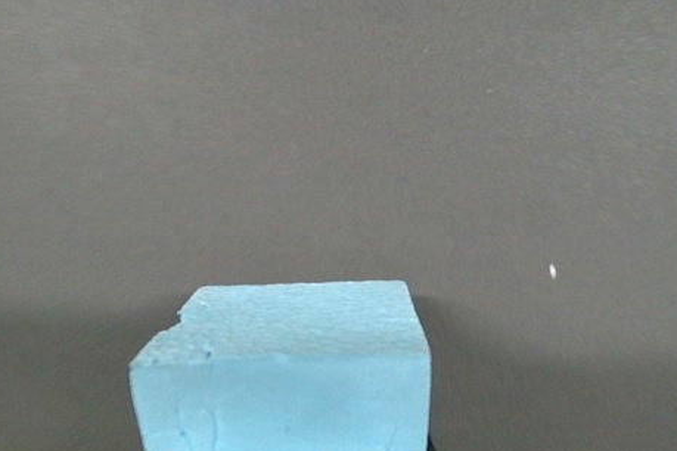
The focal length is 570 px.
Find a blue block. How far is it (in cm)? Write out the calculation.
Pixel: (283, 395)
Endpoints: (143, 441), (426, 441)
Apparent size = 426 - 143 = 283 px
Actual size ≈ 5.5 cm
Depth = focal length × actual size / apparent size = 570 × 5.5 / 283 = 11.1 cm
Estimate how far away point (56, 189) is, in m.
0.19
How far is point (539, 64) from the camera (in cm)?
17.8
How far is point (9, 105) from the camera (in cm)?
18.9
